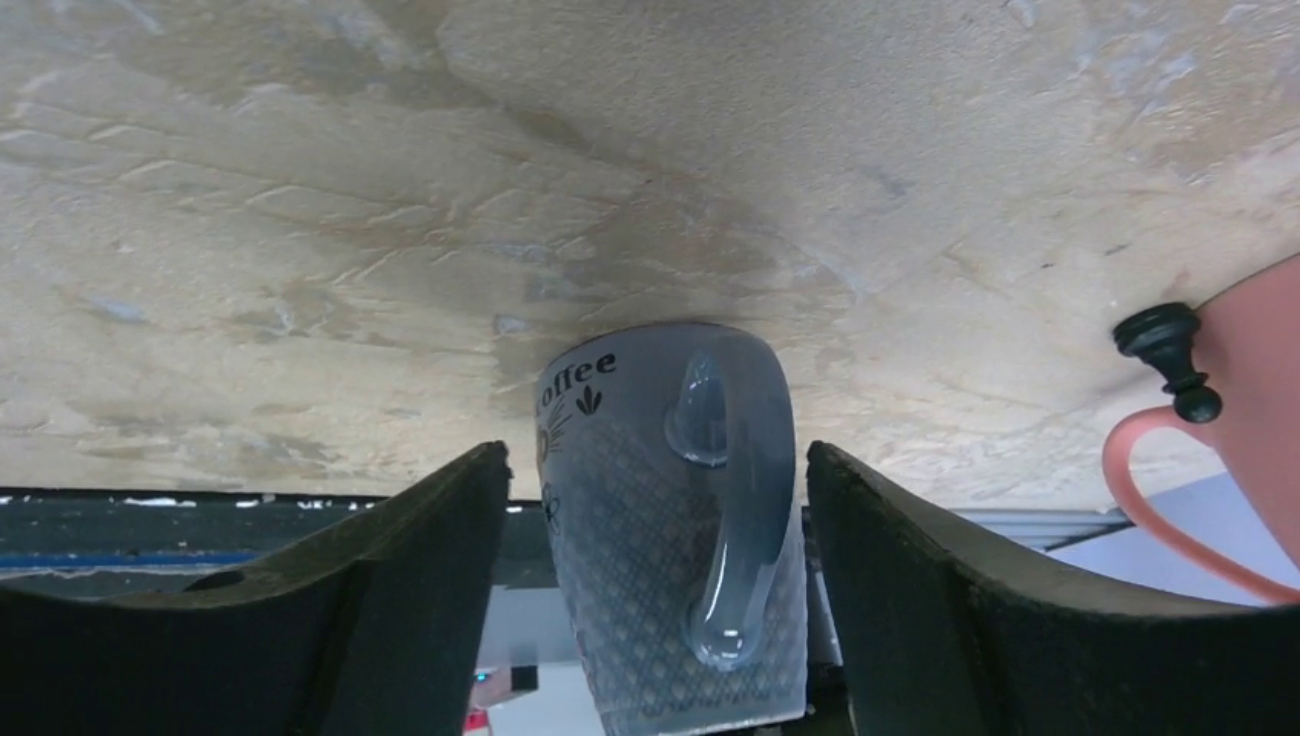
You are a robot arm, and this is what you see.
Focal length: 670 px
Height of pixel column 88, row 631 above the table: 0.073 m.
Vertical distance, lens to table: 0.084 m.
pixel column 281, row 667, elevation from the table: 0.074 m.
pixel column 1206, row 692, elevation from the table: 0.088 m.
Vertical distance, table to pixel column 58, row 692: 0.077 m.
